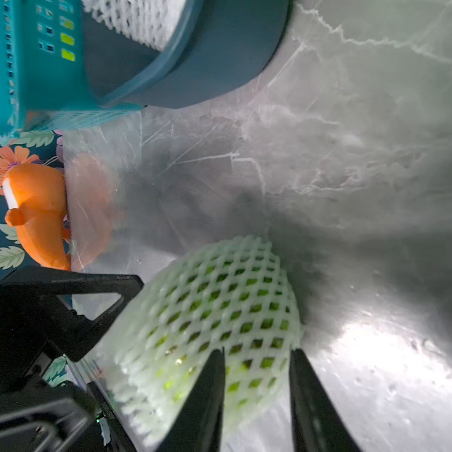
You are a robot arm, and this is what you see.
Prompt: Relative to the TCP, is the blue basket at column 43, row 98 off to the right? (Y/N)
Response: N

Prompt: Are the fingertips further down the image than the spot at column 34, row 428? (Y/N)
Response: N

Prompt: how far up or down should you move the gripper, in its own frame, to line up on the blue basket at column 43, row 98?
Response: up 8 centimeters

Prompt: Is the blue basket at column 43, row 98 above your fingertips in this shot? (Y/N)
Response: Y

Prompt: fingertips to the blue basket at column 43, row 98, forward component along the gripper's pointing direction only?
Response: 13 centimeters

